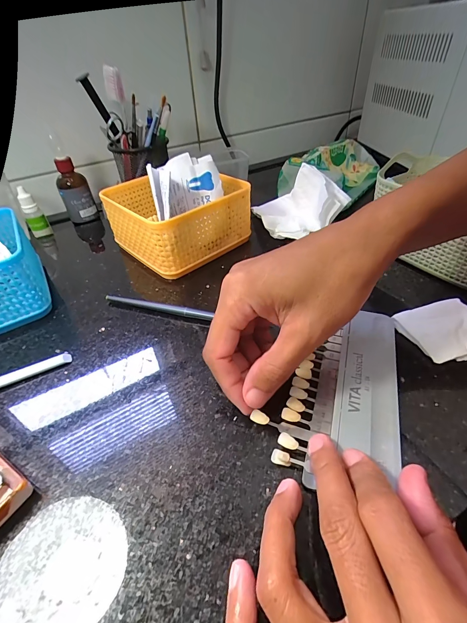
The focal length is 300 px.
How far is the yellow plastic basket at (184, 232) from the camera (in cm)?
36.0
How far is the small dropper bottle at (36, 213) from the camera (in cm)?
42.3
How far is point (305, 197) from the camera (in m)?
0.345
